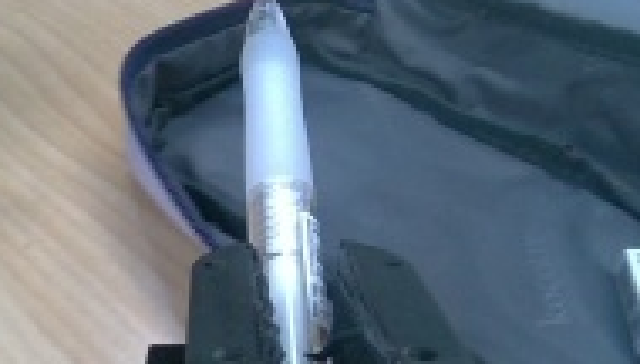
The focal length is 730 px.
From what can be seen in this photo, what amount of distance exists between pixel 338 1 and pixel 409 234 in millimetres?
108

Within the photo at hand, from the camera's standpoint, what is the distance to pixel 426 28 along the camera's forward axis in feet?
0.94

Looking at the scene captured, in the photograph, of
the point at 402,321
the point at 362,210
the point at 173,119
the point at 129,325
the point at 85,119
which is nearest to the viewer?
the point at 402,321

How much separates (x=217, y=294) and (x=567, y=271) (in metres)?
0.16

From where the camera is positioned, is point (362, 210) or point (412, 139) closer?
point (362, 210)

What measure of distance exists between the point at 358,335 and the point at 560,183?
7.25 inches

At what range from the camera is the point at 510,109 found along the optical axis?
27.0 cm

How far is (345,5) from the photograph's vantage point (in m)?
0.29

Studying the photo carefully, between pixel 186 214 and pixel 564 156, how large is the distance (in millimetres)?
129

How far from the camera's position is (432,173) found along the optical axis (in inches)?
9.89

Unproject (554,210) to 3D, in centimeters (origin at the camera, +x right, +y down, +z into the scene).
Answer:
(7.3, 1.0, 24.1)

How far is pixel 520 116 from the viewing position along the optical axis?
10.54 inches

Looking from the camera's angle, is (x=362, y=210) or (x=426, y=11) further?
(x=426, y=11)

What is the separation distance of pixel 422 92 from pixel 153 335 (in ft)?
0.43

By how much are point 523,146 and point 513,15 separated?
1.81 inches

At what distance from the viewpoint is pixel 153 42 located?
23.9 centimetres

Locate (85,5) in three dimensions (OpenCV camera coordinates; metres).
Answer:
(-0.110, -0.083, 0.344)

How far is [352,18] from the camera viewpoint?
0.30 metres

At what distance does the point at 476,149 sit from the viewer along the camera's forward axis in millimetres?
260

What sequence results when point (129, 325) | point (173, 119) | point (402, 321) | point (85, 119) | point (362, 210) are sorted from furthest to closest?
point (85, 119) → point (173, 119) → point (362, 210) → point (129, 325) → point (402, 321)

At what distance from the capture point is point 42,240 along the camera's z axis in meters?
0.23

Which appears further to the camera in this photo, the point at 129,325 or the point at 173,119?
the point at 173,119

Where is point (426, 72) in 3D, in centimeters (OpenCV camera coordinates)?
(3.8, -4.0, 28.4)
